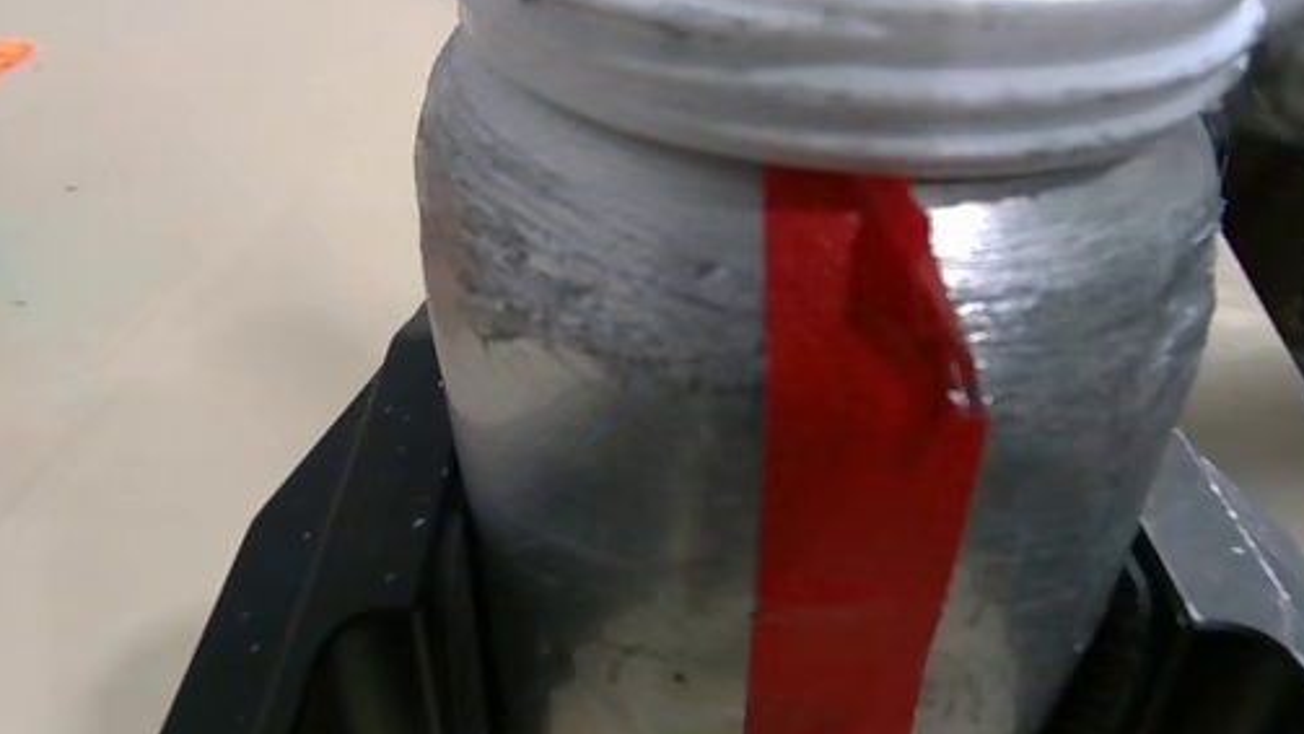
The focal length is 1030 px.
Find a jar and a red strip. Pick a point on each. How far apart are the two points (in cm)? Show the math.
Jar: at (633, 76), depth ~ 5.1 cm
Red strip: at (846, 691), depth ~ 5.8 cm
Difference across the image ~ 3.6 cm
Depth difference = 5.8 - 5.1 = 0.7 cm
Total distance = sqrt(difference across the image**2 + depth difference**2) = sqrt(3.6**2 + 0.7**2) = 3.7 cm
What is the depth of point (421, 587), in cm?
5.8
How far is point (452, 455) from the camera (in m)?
0.066
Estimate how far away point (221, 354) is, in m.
0.329
